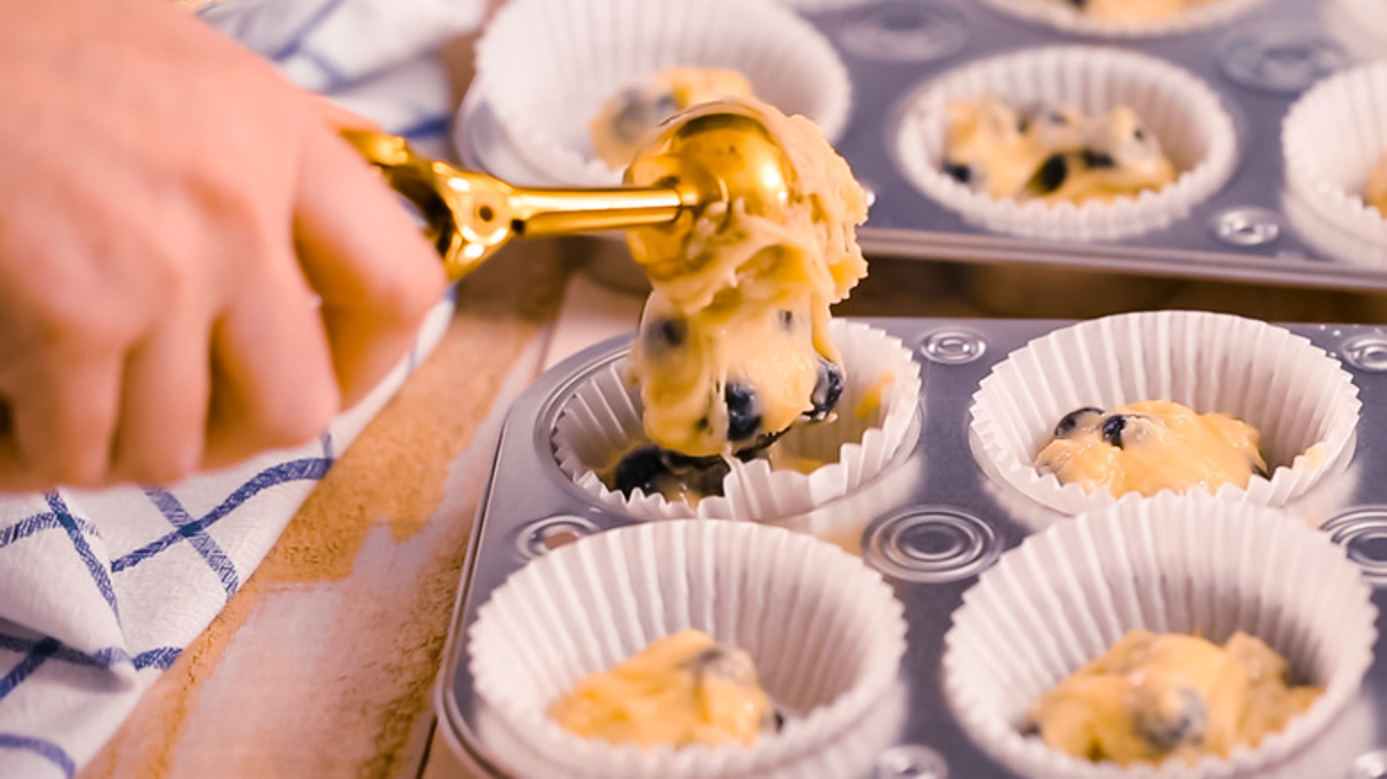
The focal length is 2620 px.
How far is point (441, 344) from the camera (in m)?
0.59
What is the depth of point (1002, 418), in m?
0.50
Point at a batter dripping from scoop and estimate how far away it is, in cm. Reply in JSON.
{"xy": [742, 285], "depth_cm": 46.4}
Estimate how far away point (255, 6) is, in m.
0.63
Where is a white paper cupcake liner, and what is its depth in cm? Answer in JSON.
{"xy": [1179, 376], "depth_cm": 51.0}
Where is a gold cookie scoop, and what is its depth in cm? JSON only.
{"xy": [649, 194], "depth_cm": 43.8}
